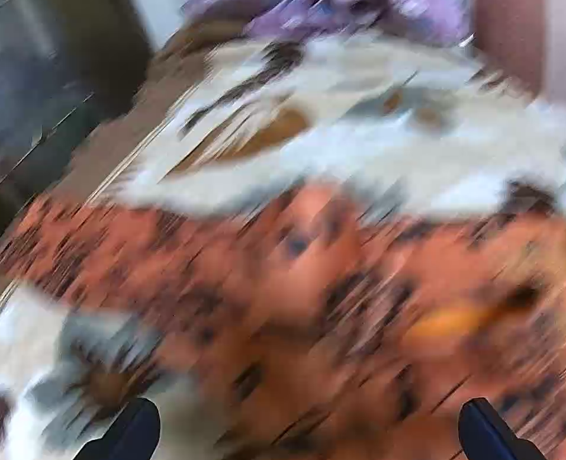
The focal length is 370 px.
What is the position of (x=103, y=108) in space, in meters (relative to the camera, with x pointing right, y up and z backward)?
(-0.482, 0.349, -0.863)

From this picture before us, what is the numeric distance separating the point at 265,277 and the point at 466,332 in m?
0.125

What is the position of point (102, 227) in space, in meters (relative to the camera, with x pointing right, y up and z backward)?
(-0.184, 0.009, -0.338)

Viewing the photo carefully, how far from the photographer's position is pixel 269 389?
18.9 centimetres

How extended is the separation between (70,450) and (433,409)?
0.237m

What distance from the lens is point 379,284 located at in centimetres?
21.9

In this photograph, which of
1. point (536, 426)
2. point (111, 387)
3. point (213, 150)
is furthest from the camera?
point (213, 150)

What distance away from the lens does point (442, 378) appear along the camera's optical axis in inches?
6.84

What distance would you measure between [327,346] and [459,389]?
8.0cm

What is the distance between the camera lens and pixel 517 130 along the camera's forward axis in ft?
1.017

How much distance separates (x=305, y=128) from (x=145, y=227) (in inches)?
7.08

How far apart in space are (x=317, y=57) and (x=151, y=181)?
0.877 ft

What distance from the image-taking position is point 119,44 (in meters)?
0.840

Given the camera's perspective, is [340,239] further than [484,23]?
No

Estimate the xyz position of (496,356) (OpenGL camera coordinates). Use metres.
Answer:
(0.124, -0.069, -0.174)

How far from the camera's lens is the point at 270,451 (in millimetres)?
167

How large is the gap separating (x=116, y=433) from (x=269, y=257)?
0.147 metres

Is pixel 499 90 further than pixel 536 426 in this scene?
Yes

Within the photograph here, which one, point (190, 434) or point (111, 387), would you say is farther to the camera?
point (111, 387)

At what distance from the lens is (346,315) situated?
0.679 ft

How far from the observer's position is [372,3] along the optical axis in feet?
1.358

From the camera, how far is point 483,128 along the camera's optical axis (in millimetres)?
318

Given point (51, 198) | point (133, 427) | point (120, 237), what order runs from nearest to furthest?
1. point (133, 427)
2. point (120, 237)
3. point (51, 198)
